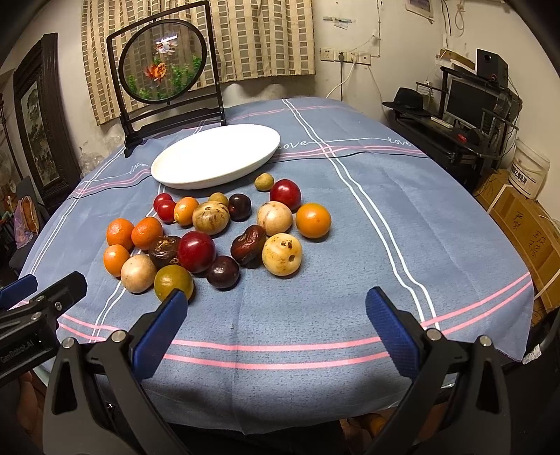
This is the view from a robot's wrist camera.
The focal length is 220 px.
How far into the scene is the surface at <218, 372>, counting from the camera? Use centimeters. 12.5 cm.
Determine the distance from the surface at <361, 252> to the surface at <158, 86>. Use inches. 28.4 in.
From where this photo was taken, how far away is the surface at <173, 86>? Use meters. 0.511 m.
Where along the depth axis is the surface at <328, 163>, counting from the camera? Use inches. 13.7 in.
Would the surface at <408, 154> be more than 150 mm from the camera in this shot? Yep.
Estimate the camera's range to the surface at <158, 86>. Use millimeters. 495 mm.
